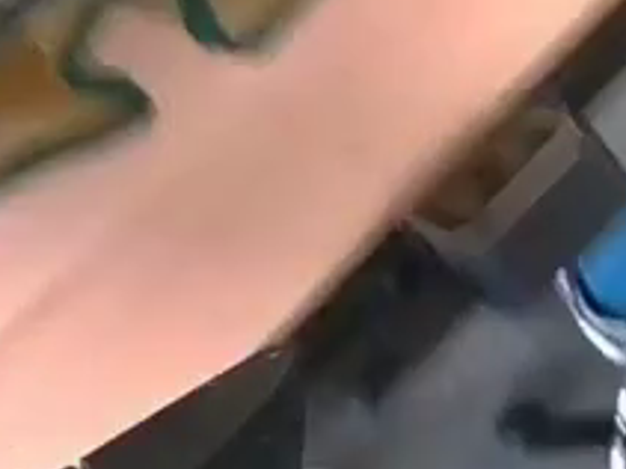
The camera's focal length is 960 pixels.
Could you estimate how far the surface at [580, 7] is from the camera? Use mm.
282 mm
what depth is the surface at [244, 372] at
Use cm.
9.6 cm
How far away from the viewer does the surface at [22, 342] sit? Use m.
0.255 m
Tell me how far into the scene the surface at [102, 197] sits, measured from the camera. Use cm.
25.6 cm
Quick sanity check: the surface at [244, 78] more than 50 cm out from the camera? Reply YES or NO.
NO
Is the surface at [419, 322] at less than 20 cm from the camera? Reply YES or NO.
NO
